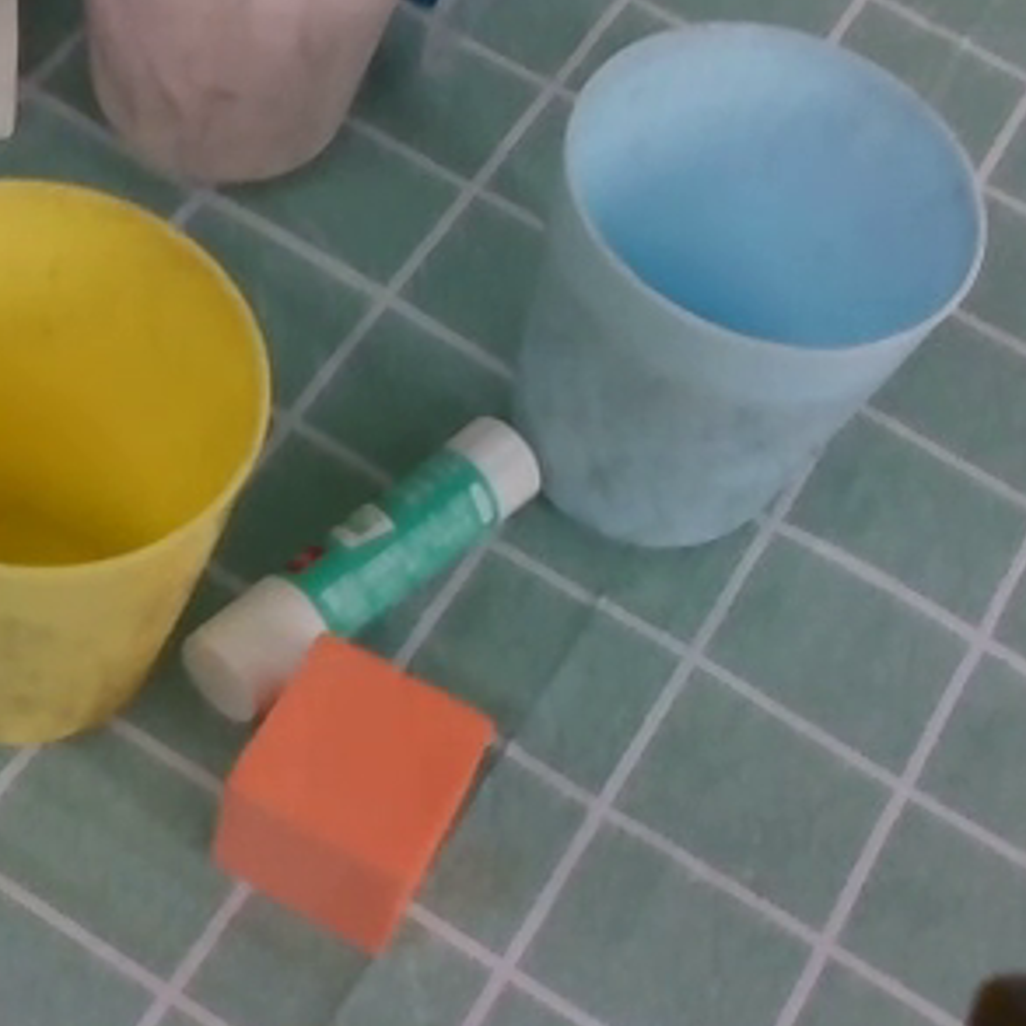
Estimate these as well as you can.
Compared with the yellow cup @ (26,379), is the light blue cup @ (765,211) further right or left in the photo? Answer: right
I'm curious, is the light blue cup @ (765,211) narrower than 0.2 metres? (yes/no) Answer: yes
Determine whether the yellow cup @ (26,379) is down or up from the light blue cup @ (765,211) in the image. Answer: down
